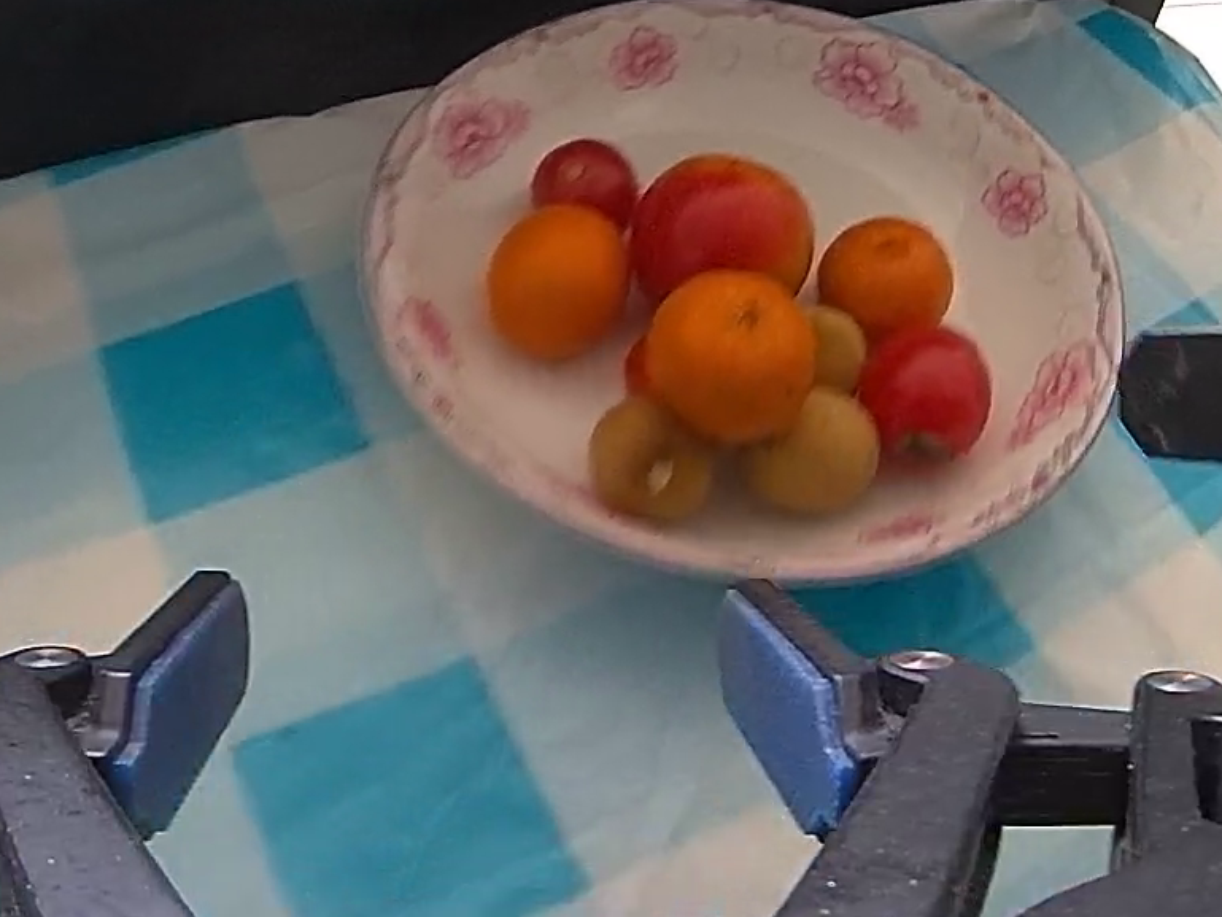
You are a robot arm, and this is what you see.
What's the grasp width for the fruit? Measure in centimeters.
3.4 centimeters

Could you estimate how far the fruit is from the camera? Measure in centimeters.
22.4 centimeters from the camera.

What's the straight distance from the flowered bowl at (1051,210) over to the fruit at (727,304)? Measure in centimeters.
Just about 11.7 centimeters.

